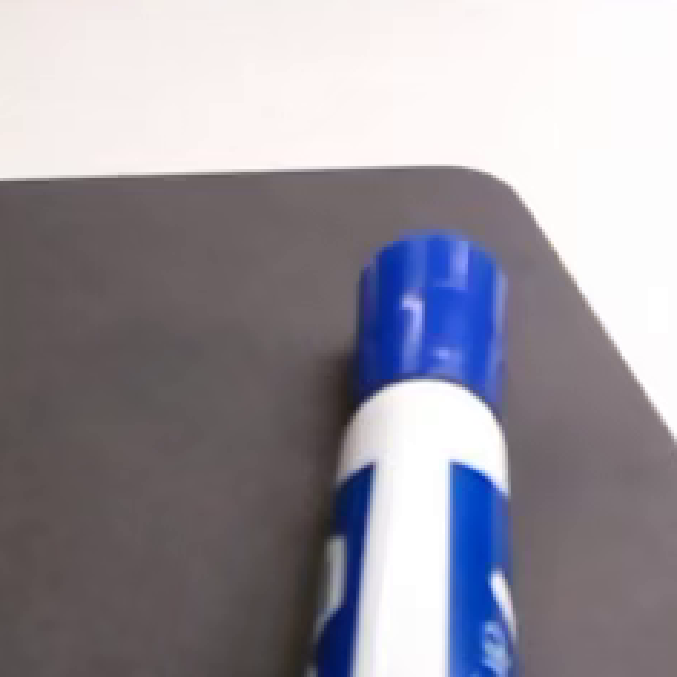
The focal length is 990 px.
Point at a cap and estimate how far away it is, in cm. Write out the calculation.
Location: (431, 294)
Opposite edges: (360, 316), (504, 324)
Apparent span = sqrt((504 - 360)^2 + (324 - 316)^2) = 144 px
True span ≈ 1.6 cm
Distance = focal length * true span / apparent span = 990 * 1.6 / 144 = 11.0 cm
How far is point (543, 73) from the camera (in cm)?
19.7
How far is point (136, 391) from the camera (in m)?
0.112
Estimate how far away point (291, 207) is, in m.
0.144
